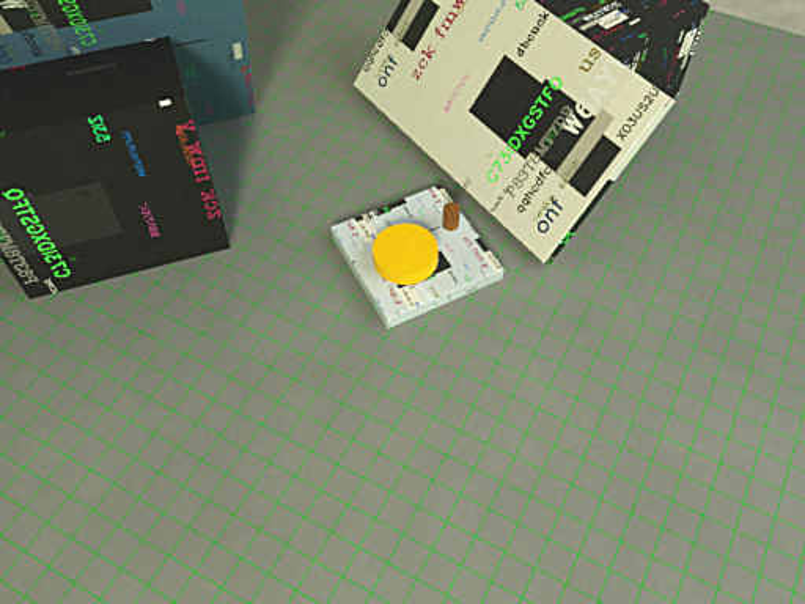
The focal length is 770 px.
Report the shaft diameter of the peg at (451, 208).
9 millimetres
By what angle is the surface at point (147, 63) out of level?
0 deg
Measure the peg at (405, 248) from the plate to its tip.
8 millimetres
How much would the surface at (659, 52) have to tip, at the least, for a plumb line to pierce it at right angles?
90 deg
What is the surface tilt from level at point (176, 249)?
90 deg
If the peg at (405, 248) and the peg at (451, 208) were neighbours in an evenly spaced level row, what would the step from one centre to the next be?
34 millimetres
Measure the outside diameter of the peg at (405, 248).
34 millimetres
